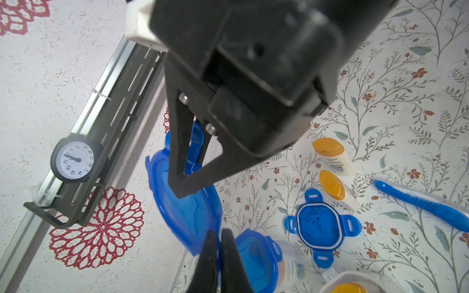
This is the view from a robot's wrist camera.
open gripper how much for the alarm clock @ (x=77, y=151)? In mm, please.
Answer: 85 millimeters
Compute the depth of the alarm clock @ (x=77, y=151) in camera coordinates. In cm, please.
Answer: 33.1 centimeters
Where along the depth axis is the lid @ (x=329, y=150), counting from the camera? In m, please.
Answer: 0.261 meters
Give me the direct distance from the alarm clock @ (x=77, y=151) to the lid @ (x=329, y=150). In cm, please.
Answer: 46.9 centimeters
